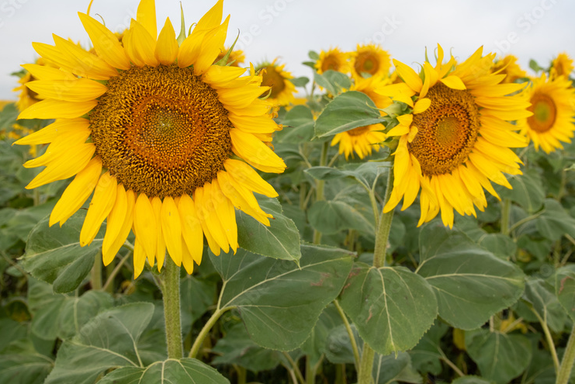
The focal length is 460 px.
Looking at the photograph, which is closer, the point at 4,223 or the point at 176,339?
the point at 176,339

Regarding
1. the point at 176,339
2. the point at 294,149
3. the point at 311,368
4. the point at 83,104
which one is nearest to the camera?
the point at 83,104

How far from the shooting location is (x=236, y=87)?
3.84 feet

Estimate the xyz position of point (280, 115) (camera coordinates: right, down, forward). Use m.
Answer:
(-0.06, -0.69, 4.12)

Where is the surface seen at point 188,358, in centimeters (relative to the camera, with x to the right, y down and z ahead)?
(-27, 46, 131)

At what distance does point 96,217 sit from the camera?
1216 millimetres

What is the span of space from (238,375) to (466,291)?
1.96 m

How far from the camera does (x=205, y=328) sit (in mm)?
1433

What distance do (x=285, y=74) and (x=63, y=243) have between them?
3452 millimetres

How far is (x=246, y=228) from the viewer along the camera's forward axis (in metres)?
1.29

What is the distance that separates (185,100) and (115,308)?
3.10 feet

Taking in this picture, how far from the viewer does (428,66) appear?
135 cm

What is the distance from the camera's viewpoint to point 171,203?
50.6 inches

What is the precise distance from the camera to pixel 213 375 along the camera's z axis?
1214mm

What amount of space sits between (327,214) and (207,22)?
1.45m

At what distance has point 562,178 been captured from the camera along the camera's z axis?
450cm

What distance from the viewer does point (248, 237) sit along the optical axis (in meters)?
1.26

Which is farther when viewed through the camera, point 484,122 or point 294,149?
point 294,149

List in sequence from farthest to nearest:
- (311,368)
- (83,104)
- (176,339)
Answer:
(311,368) → (176,339) → (83,104)

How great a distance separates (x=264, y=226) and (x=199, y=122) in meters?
0.34

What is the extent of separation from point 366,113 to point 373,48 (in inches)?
161

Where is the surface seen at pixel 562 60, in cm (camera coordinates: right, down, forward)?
(351, -168, 576)

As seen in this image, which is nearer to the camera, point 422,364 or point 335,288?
point 335,288
